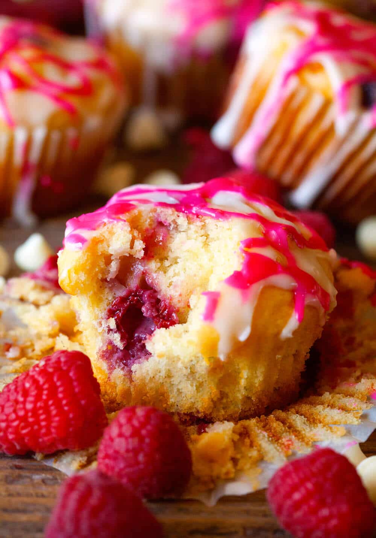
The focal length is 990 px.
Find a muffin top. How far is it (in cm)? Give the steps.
Location: (251, 251)
Edges: (68, 221), (331, 281)
Apparent size = sqrt((331 - 68)**2 + (281 - 221)**2) = 270 px
Real size ~ 6.5 cm
Depth = focal length * real size / apparent size = 990 * 6.5 / 270 = 23.8 cm
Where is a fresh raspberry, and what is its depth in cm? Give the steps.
Location: (146, 452)
Edges: (112, 422), (185, 487)
Apparent size = sqrt((185 - 112)**2 + (487 - 422)**2) = 98 px
Real size ~ 2.1 cm
Depth = focal length * real size / apparent size = 990 * 2.1 / 98 = 21.2 cm
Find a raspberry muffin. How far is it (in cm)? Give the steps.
Location: (196, 298)
Edges: (58, 262), (321, 331)
Apparent size = sqrt((321 - 58)**2 + (331 - 262)**2) = 272 px
Real size ~ 6.6 cm
Depth = focal length * real size / apparent size = 990 * 6.6 / 272 = 24.0 cm
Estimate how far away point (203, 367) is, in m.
0.232
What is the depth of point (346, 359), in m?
0.256
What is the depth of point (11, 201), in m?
0.347
